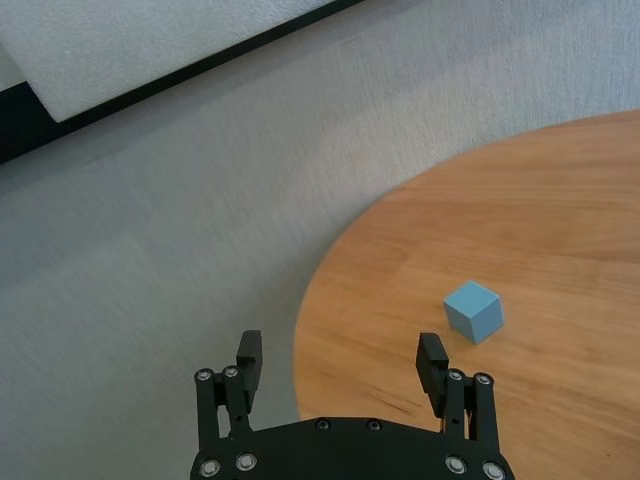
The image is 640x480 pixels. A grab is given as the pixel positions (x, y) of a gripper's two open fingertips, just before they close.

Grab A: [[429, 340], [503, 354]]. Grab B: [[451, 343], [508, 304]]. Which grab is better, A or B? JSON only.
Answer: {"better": "B", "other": "slips"}

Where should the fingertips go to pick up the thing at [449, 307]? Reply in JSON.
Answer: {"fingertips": [[435, 337], [508, 298]]}

